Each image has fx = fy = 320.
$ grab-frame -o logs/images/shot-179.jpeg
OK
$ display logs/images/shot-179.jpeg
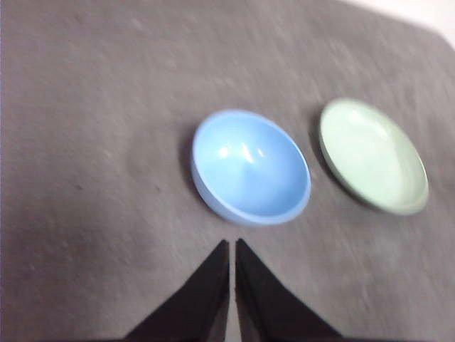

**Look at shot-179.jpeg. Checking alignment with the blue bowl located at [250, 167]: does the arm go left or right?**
right

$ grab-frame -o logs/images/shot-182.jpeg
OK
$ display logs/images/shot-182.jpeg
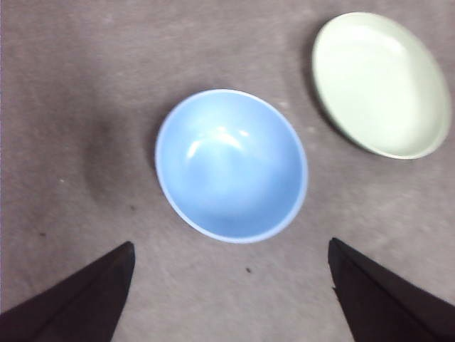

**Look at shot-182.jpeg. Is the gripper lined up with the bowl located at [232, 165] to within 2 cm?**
no

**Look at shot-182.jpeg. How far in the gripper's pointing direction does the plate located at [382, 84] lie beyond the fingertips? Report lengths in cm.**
around 33.7 cm

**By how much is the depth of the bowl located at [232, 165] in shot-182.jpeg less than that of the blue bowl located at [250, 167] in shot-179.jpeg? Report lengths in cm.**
6.2 cm

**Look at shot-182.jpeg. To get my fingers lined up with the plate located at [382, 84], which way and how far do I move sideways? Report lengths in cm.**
19.6 cm right

